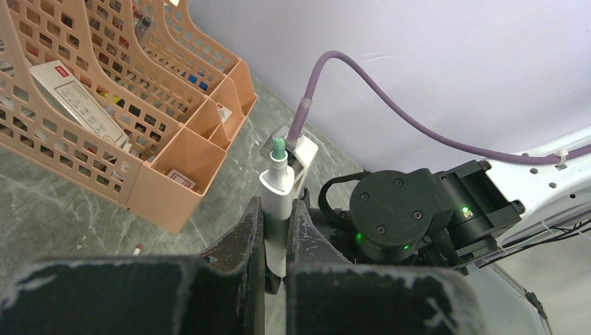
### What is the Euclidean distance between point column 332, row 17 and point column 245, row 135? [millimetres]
337 millimetres

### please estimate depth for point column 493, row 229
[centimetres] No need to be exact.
23 centimetres

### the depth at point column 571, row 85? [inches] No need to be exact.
22 inches

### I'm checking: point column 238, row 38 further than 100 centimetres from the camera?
nope

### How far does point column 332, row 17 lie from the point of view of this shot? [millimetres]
661 millimetres

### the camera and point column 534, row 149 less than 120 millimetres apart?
nope

